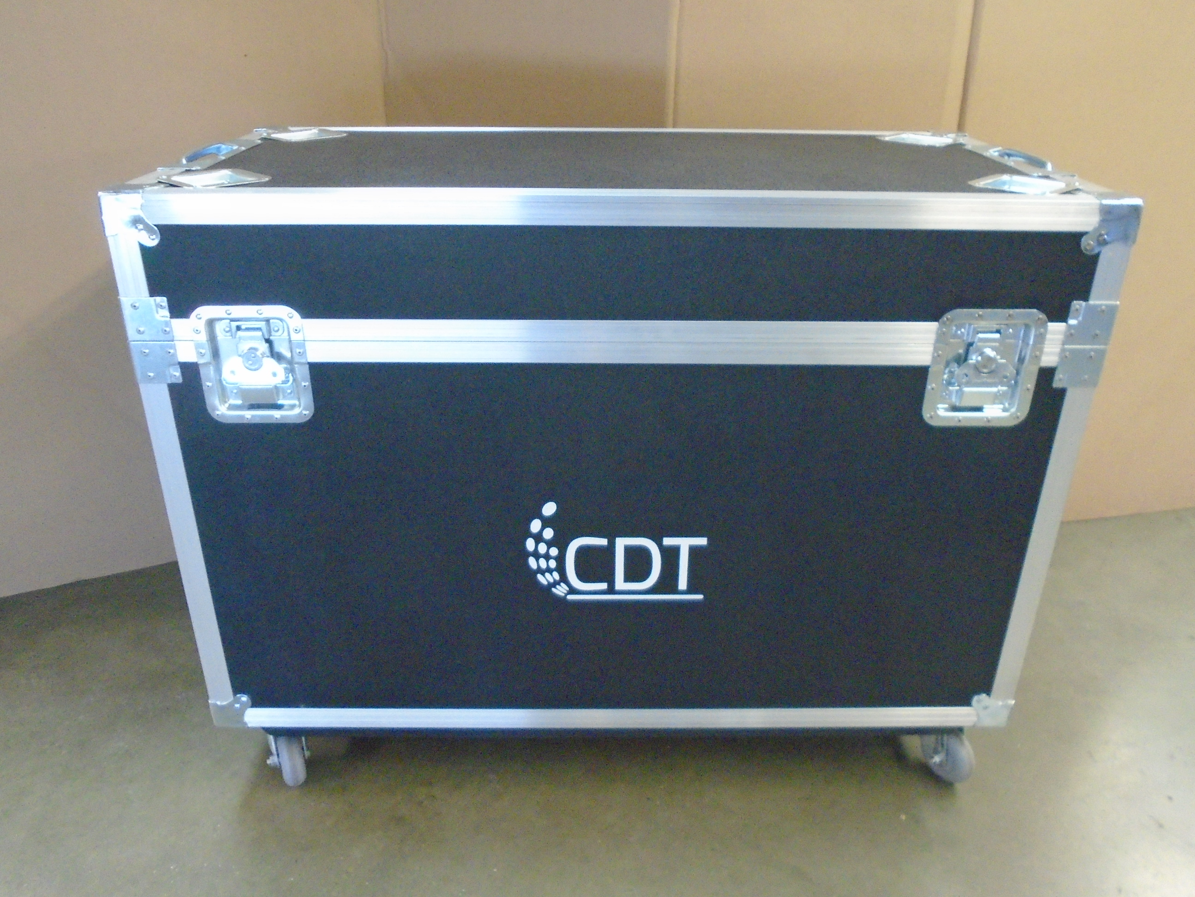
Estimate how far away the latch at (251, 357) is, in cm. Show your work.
Edges: (196, 360), (307, 360)
Real size ≈ 11.4 cm
Size in pixels = 307 - 196 = 111 px
Focal length ≈ 900 px
Distance from the camera = focal length * real size / size in pixels = 900 * 11.4 / 111 = 92.4 cm
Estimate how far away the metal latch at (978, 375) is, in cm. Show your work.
Edges: (929, 366), (1040, 366)
Real size ≈ 11.3 cm
Size in pixels = 1040 - 929 = 111 px
Distance from the camera = focal length * real size / size in pixels = 900 * 11.3 / 111 = 91.6 cm
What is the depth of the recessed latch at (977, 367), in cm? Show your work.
Edges: (929, 366), (1040, 365)
Real size ≈ 11.4 cm
Size in pixels = sqrt((1040 - 929)^2 + (366 - 365)^2) = 111 px
Distance from the camera = focal length * real size / size in pixels = 900 * 11.4 / 111 = 92.4 cm
